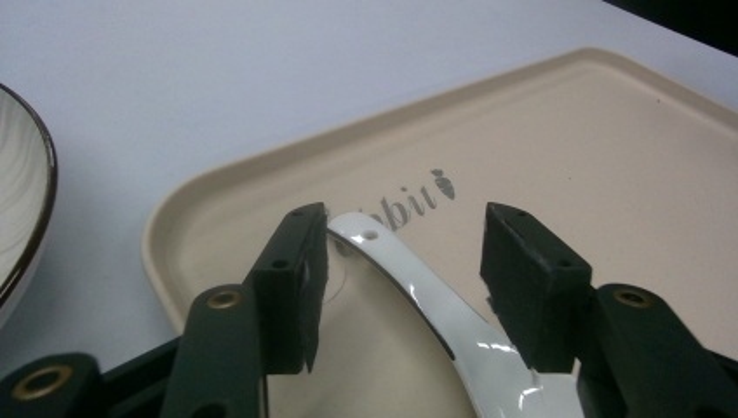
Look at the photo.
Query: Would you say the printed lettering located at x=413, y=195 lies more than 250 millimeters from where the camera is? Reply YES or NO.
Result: NO.
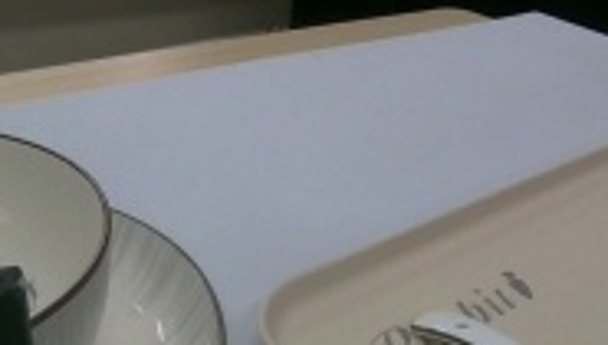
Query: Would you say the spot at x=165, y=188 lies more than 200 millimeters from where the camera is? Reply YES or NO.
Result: YES.
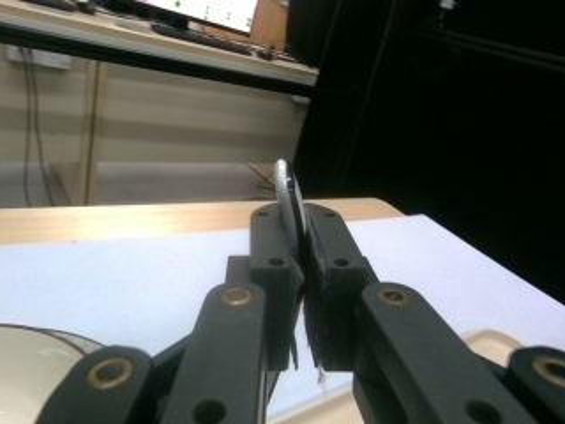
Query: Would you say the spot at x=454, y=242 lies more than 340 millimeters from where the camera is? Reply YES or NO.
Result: YES.
